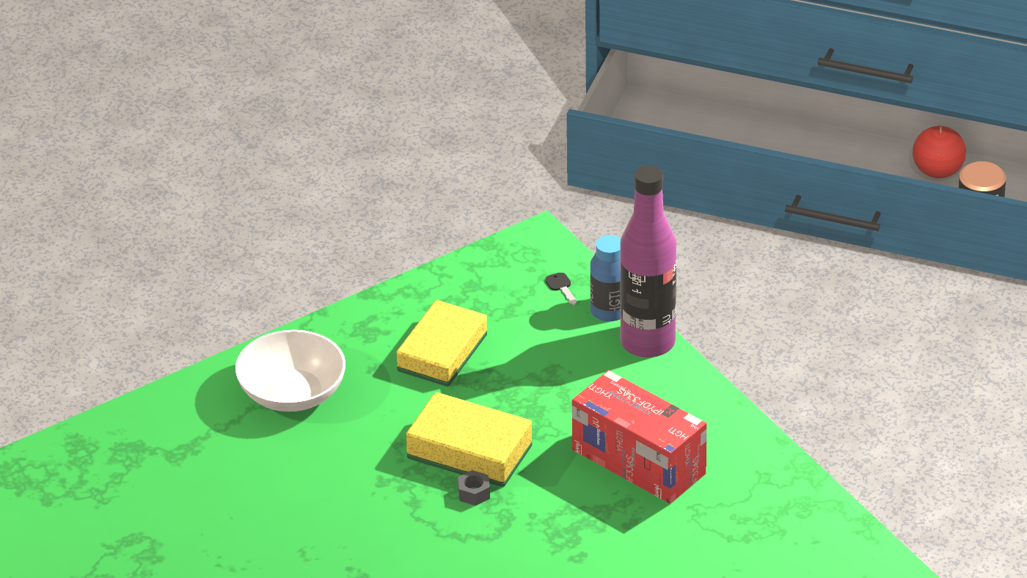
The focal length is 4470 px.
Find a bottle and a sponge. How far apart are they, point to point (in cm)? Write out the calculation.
Bottle: at (648, 271), depth ≈ 475.6 cm
Sponge: at (441, 342), depth ≈ 481.4 cm
Offset in the image plane ≈ 23.3 cm
Depth offset = 481.4 - 475.6 = 5.8 cm
Total distance = sqrt(offset in the image plane^2 + depth offset^2) = sqrt(23.3^2 + 5.8^2) = 24.0 cm
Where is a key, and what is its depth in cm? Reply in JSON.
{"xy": [560, 284], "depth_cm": 492.5}
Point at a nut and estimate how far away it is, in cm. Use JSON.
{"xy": [472, 482], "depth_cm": 467.7}
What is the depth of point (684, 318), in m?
6.315
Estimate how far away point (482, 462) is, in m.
4.670
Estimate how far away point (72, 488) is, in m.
4.691
